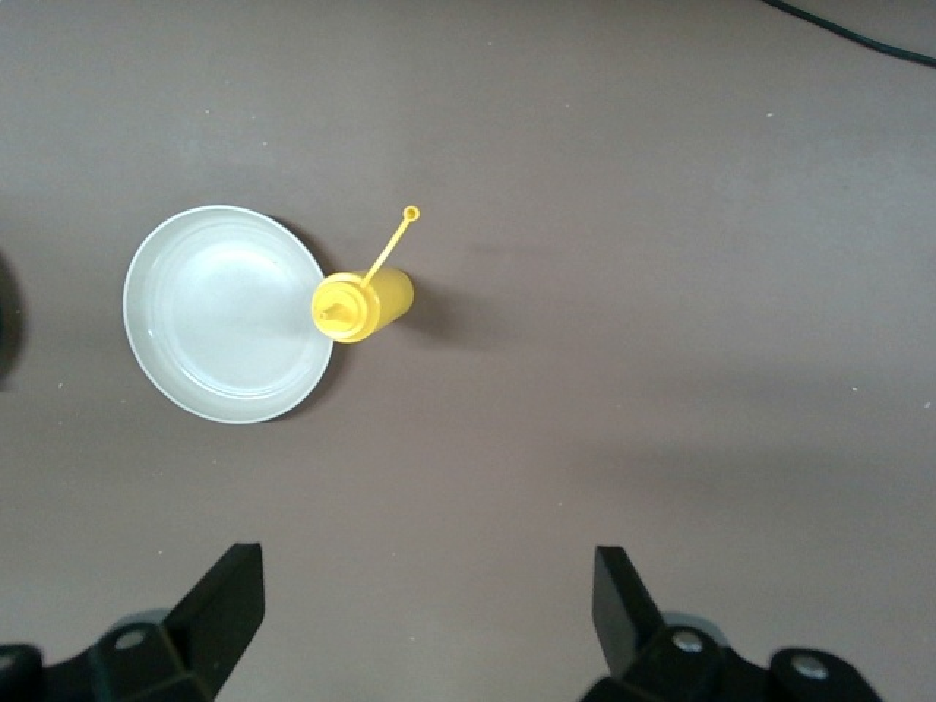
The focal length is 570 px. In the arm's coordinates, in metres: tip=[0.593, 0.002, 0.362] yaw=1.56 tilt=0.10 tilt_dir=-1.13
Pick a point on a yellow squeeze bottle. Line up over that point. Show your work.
Yellow squeeze bottle: at (356, 303)
Spot straight below the gripper: (489, 356)
Error right in the image: about -0.080 m
Error up in the image: about 0.060 m
Image right, in the arm's axes = (cos(yaw), sin(yaw)) = (cos(1.56), sin(1.56)) = (0.011, 1.000)
Image up, in the arm's axes = (-sin(yaw), cos(yaw)) = (-1.000, 0.011)
Move = error right * image right + error up * image up = -0.080 * (0.011, 1.000) + 0.060 * (-1.000, 0.011) = (-0.061, -0.079) m
Target = tip + move = (0.593, 0.002) + (-0.061, -0.079) = (0.532, -0.077) m
Length of the move = sqrt((-0.061)^2 + (-0.079)^2) = 0.100 m
Lined up already (within 0.02 m)? 0.100 >= 0.02, so no
